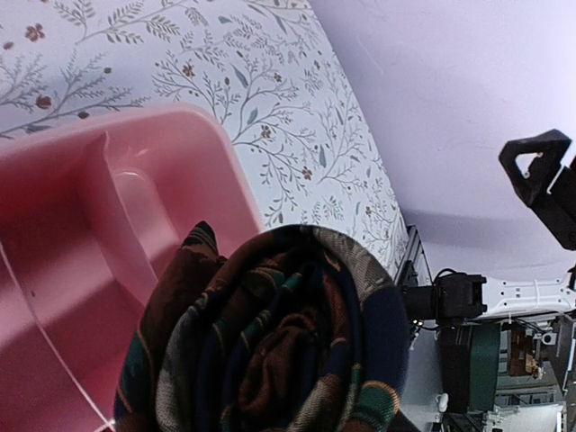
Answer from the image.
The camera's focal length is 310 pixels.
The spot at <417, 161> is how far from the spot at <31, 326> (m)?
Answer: About 0.653 m, straight-line.
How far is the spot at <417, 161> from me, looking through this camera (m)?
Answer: Approximately 0.595 m.
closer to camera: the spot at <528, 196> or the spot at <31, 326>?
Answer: The spot at <31, 326> is in front.
